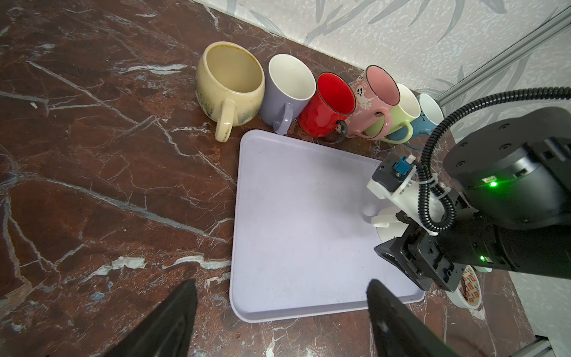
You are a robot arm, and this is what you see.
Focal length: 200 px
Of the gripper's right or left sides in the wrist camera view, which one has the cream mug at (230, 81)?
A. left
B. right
A
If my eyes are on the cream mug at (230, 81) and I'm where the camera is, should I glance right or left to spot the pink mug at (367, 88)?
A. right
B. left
A
